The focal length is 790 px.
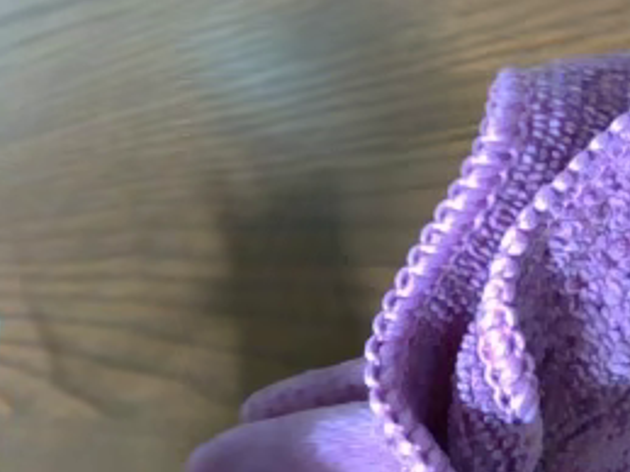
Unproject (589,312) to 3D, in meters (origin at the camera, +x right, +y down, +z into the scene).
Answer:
(0.030, 0.008, 0.083)

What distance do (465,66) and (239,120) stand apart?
0.11m

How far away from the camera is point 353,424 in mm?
229

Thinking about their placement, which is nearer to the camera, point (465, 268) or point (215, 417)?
point (465, 268)

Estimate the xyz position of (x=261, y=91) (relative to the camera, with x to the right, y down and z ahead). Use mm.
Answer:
(-19, -56, 320)

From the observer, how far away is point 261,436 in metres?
0.25

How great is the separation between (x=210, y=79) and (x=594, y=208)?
0.28 m

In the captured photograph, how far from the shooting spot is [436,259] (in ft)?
0.30

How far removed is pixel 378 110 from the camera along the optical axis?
0.27 meters

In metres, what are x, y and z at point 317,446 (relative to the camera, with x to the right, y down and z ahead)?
(0.001, 0.063, 0.237)

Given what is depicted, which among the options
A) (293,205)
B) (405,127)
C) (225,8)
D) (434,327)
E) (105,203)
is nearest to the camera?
(434,327)

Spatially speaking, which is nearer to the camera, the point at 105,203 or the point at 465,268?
the point at 465,268

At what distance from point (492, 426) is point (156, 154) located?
299 millimetres

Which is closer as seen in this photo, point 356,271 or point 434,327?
point 434,327

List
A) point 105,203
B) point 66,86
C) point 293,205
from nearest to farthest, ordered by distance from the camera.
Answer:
point 293,205 < point 105,203 < point 66,86

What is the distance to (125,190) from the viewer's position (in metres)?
0.37

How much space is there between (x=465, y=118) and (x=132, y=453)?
0.19 metres

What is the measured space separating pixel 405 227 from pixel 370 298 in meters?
0.03

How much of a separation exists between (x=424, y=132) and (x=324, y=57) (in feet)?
0.20

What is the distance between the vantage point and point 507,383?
80mm

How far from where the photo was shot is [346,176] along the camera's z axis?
27.8 centimetres

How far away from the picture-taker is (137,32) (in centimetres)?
39.1

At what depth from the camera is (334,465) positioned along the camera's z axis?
0.764ft
